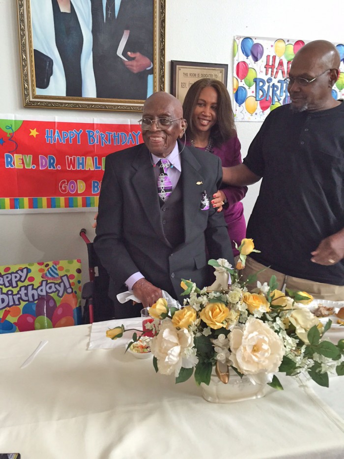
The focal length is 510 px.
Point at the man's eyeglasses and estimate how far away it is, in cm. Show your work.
Location: (303, 80)
Endpoints: (286, 83), (332, 69)
Span in the image = √((332 − 286)² + (83 − 69)²) = 48 px
True span ≈ 16.5 cm
Distance from the camera = focal length × true span / span in the image = 510 × 16.5 / 48 = 175.3 cm
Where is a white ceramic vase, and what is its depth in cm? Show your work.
Location: (231, 389)
Endpoints: (201, 389), (267, 388)
Span in the image = √((267 − 201)² + (389 − 388)²) = 66 px
True span ≈ 16.4 cm
Distance from the camera = focal length × true span / span in the image = 510 × 16.4 / 66 = 126.7 cm
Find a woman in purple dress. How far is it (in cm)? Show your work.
Location: (218, 143)
Endpoints: (202, 79), (237, 254)
Span in the image = √((237 − 202)² + (254 − 79)²) = 178 px
True span ≈ 73.9 cm
Distance from the camera = focal length × true span / span in the image = 510 × 73.9 / 178 = 211.7 cm
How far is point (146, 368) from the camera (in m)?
1.384
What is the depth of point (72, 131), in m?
2.391
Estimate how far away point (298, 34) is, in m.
2.552
